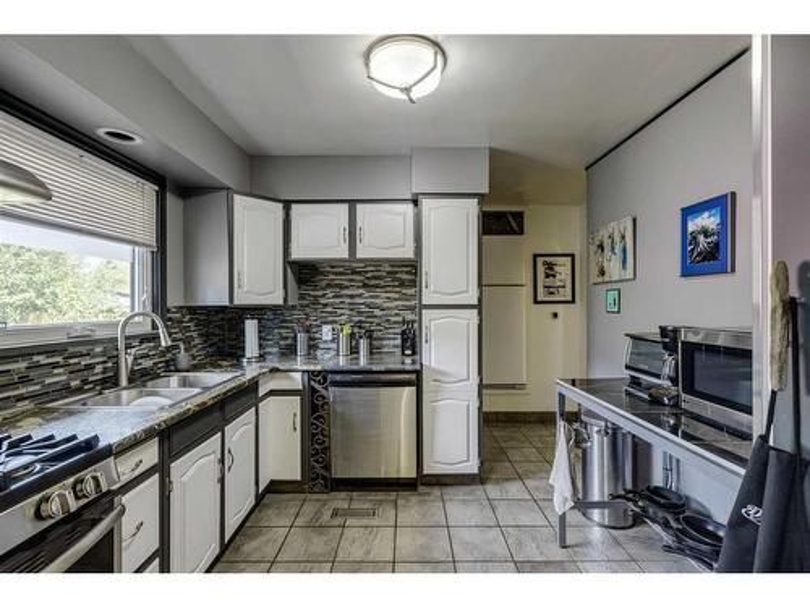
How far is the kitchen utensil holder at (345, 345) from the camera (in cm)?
329.1
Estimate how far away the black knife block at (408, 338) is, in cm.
332.8
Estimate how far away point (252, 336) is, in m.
3.199
